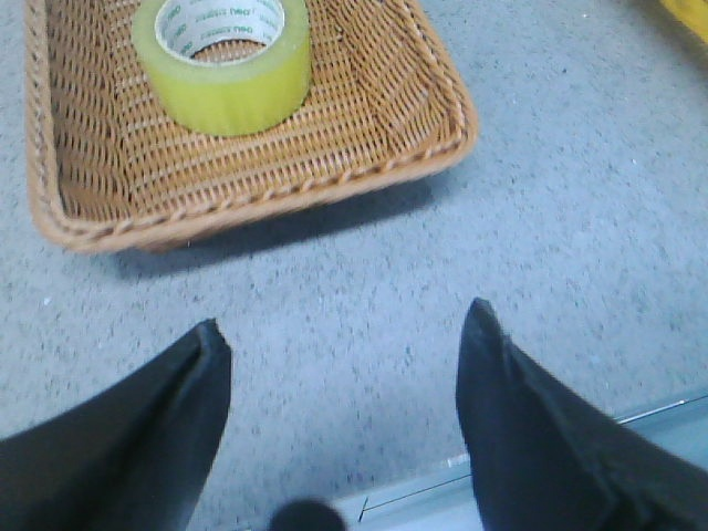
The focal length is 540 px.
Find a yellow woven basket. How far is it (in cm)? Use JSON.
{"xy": [122, 177], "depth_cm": 34.4}
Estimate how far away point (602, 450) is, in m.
0.072
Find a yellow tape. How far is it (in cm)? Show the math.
Position in the image: (241, 96)
Opposite edges: (144, 68), (310, 68)
Apparent size = 310 - 144 = 166 px
Physical size ≈ 10.3 cm
Depth = focal length * physical size / apparent size = 540 * 10.3 / 166 = 33.5 cm
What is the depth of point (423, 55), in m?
0.332
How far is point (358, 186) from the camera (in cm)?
28.3
